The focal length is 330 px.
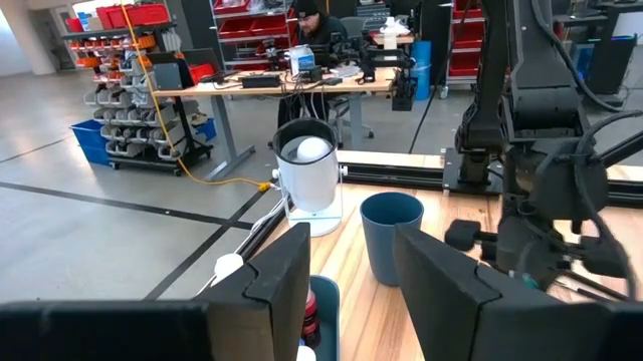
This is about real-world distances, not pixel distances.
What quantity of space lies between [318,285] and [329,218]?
0.241m

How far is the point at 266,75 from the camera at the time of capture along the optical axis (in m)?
2.238

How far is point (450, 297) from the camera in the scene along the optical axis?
0.223 feet

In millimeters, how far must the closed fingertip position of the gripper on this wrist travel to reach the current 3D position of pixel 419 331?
35

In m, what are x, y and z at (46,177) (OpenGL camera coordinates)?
(-2.678, 0.052, -3.102)

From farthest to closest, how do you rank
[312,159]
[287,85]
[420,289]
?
[287,85] → [312,159] → [420,289]

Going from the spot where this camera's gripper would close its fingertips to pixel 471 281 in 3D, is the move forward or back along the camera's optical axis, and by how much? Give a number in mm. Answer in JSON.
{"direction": "back", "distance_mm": 44}

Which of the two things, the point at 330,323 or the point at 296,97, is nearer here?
the point at 330,323

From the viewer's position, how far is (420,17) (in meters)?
3.730

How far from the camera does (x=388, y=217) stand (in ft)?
1.580

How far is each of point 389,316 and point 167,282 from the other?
1.623m

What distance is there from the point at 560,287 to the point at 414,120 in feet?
10.395

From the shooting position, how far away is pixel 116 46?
249.5 cm

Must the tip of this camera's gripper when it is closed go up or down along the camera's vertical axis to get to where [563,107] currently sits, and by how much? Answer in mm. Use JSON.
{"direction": "up", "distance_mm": 97}

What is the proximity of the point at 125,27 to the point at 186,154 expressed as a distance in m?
1.088

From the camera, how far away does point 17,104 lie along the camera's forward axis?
514.7cm

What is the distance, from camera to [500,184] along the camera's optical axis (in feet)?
2.148

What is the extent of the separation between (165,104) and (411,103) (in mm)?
1964

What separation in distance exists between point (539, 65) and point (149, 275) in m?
1.974

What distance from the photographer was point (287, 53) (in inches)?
93.53

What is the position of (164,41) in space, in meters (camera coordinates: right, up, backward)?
(-1.261, 1.119, -2.541)

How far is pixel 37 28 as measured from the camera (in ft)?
17.434

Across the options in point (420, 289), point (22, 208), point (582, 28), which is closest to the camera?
point (420, 289)

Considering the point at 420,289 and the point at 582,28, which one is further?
the point at 582,28

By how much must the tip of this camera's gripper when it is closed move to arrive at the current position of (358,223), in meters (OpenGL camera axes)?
(0.055, -0.057, -0.514)

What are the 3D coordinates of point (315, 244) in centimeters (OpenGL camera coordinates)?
(-1.5, -10.9, -58.2)

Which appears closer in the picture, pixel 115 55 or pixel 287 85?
pixel 287 85
